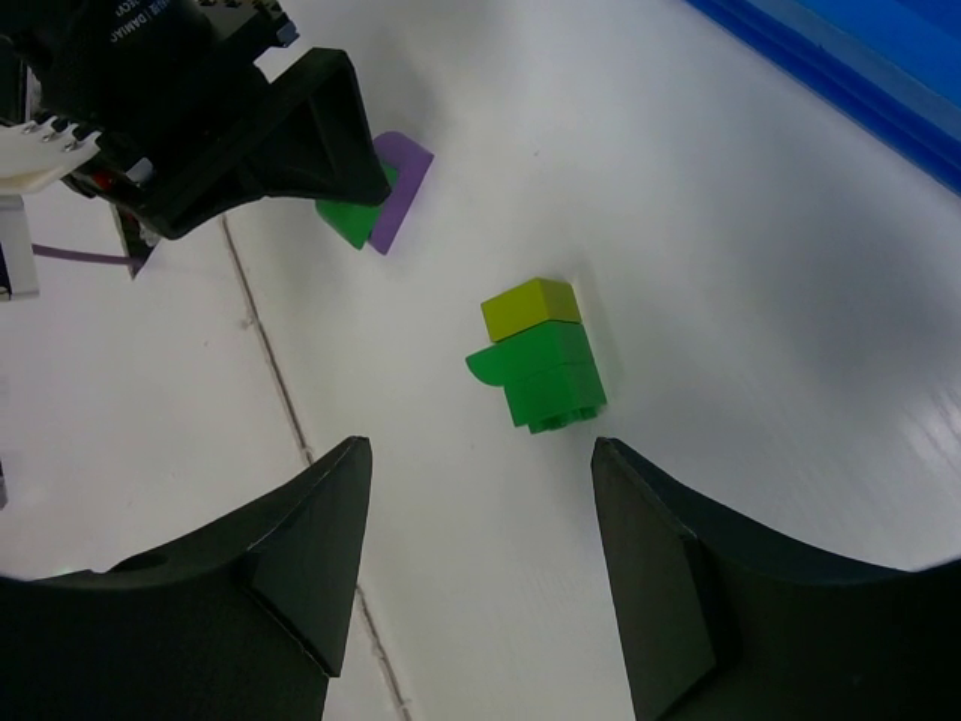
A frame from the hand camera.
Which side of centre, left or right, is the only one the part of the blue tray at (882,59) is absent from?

left

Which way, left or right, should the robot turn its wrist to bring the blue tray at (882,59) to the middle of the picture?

right

